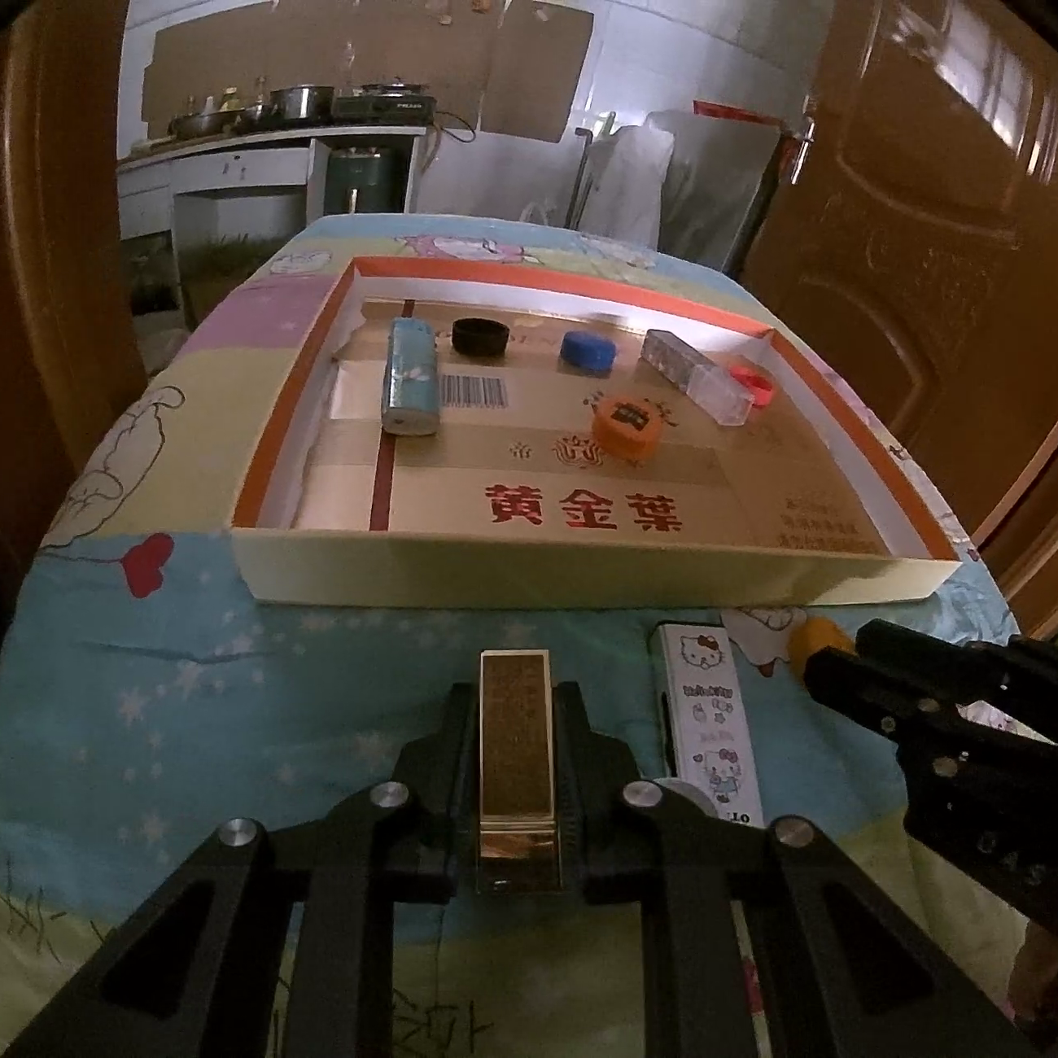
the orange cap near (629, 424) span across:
3 cm
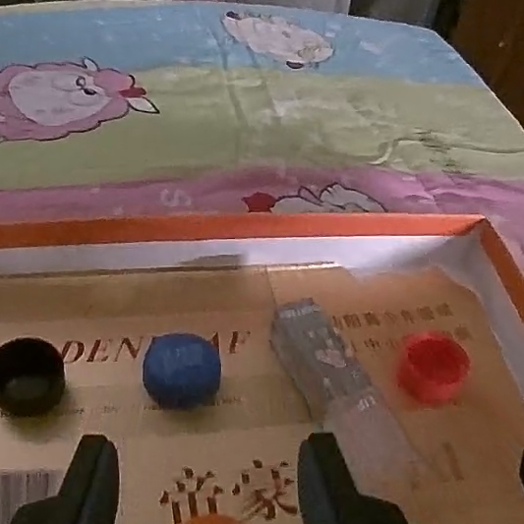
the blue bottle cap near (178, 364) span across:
3 cm
